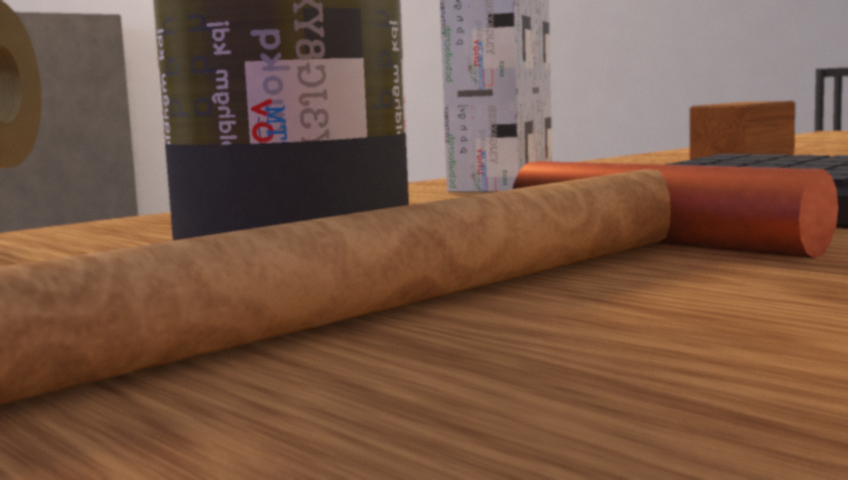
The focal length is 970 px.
1. Let me know the depth of the hammer at column 379, row 262. Give it in inches. Tell me briefly.
That's 8.9 in.
2. The block at column 742, row 128 is how far from the hammer at column 379, row 262, in inches? Tell me briefly.
Around 17.7 in, point to point.
3. What's the distance to the block at column 742, row 128 from the camera position, in inches? Tell me briefly.
The block at column 742, row 128 sits about 24.2 in away.
4. Is it point column 38, row 294 or point column 502, row 162 that's closer to the camera? Tell me briefly.
Point column 38, row 294, it seems.
